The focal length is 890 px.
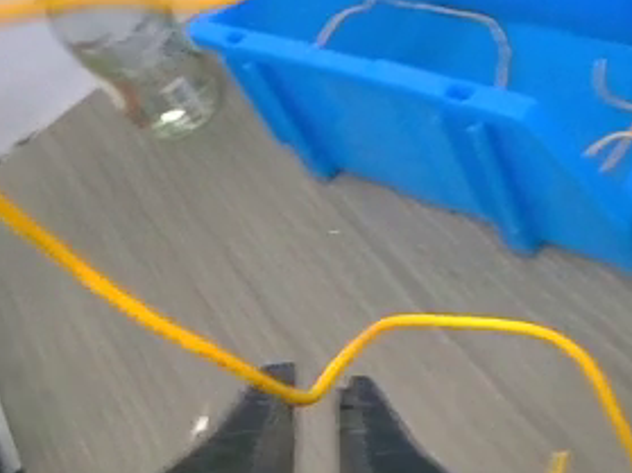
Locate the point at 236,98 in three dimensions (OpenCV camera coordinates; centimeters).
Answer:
(-5.2, -9.0, 59.1)

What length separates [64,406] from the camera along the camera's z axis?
49.5cm

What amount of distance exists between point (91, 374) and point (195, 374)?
0.233 ft

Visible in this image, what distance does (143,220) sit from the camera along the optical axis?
1.834 feet

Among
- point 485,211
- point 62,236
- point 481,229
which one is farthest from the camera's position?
point 62,236

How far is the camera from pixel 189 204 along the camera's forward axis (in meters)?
0.550

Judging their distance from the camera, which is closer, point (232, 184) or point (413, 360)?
point (413, 360)

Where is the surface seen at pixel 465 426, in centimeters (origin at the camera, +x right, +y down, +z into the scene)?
(6.6, 8.4, 38.8)

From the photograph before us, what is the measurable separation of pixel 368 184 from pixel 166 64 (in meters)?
0.152

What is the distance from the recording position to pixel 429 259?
450 mm

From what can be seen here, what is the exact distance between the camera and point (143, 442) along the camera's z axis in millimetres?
457

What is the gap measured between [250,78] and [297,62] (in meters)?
0.048

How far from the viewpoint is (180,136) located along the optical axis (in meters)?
0.591

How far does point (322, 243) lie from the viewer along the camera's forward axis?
486mm

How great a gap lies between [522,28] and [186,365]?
26.9 centimetres

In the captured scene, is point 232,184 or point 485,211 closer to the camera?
point 485,211

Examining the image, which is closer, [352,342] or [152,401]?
[352,342]

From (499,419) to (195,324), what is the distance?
7.23 inches

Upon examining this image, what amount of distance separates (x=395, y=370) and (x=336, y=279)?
0.222 feet

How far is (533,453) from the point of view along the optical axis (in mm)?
368

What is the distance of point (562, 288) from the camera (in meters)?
0.408

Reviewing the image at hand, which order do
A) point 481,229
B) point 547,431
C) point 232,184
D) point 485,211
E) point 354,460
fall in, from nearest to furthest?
point 354,460
point 547,431
point 485,211
point 481,229
point 232,184

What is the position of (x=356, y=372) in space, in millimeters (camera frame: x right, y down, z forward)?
(20, 66, 428)
